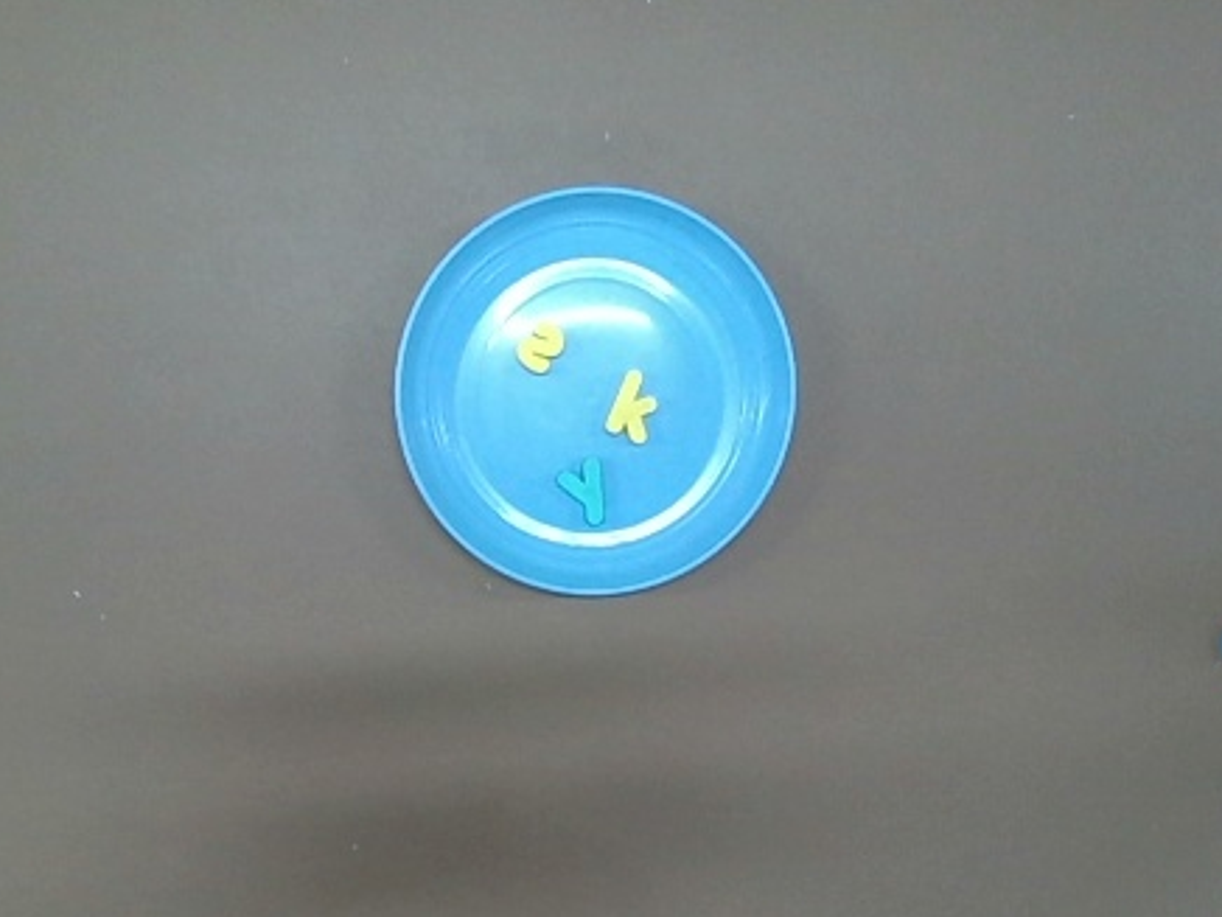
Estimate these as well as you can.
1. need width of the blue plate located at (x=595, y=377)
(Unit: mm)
Somewhere near 197 mm.
